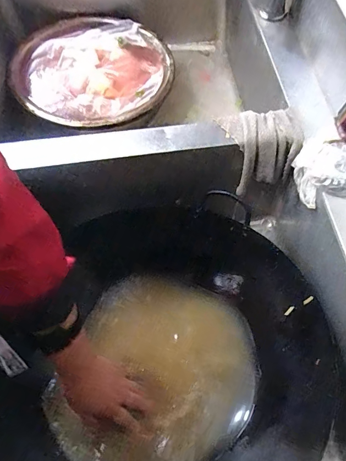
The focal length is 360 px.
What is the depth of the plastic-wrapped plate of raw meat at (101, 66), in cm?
79.8
